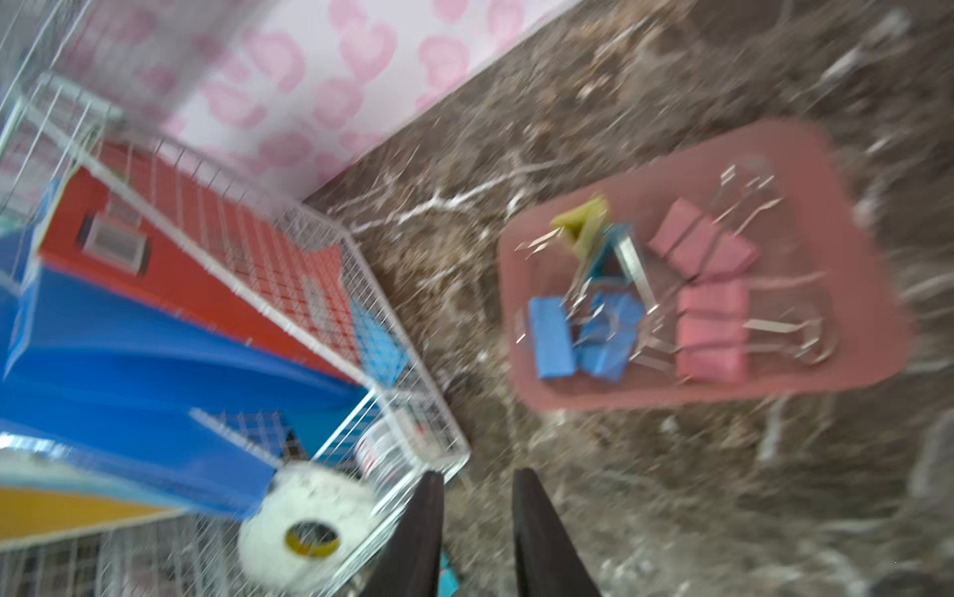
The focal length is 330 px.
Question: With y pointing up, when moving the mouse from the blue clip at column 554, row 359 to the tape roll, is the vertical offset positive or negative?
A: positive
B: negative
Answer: B: negative

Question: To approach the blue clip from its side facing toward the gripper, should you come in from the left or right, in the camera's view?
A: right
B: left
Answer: B: left

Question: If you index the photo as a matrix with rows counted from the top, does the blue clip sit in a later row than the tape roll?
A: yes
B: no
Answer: B: no

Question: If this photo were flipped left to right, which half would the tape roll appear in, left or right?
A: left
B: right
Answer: B: right

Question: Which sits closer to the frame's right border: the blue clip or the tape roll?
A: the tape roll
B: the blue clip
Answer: B: the blue clip

